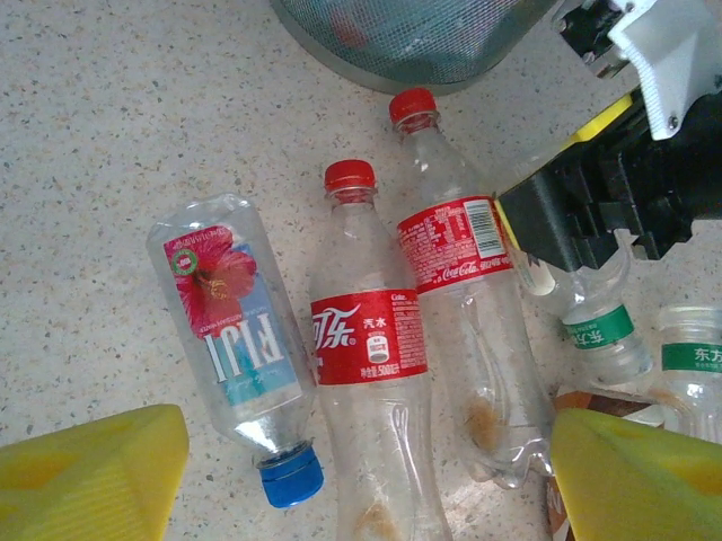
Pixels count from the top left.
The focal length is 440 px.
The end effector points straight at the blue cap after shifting 3.7 cm left and 11.9 cm down.
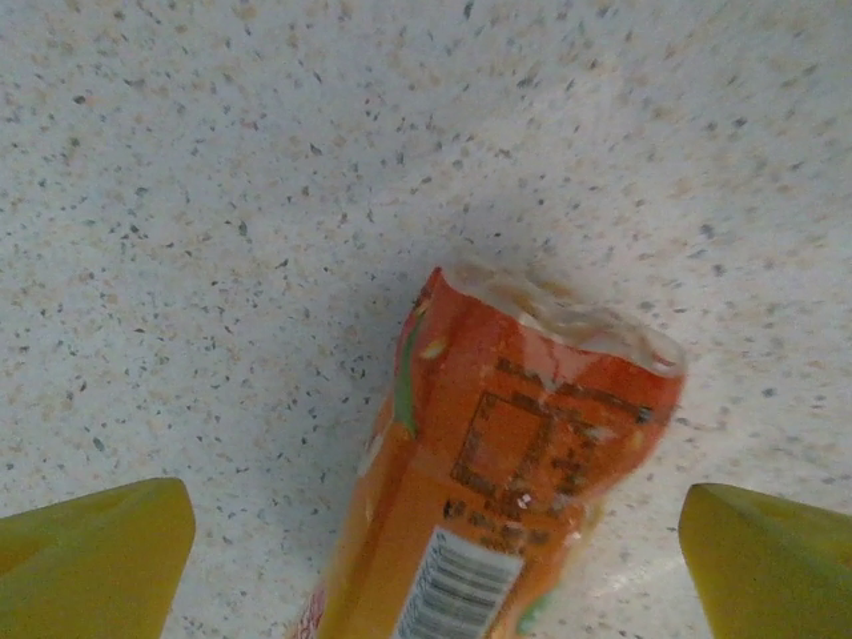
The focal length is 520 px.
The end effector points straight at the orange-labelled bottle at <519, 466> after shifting 1.6 cm right and 0.3 cm up.
